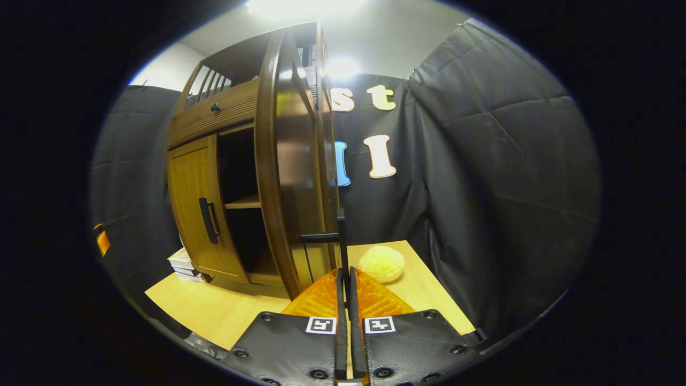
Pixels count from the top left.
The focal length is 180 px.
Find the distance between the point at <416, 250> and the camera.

Roughly 1.086 m.

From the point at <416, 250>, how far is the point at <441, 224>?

Roughly 0.346 m.

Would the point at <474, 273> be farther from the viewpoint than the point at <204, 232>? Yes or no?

Yes.

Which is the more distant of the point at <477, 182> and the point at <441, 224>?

The point at <441, 224>.

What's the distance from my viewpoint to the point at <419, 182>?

Roughly 1.074 m.

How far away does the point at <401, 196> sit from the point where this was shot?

Roughly 1.157 m.

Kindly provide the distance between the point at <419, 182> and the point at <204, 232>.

Roughly 1.180 m.

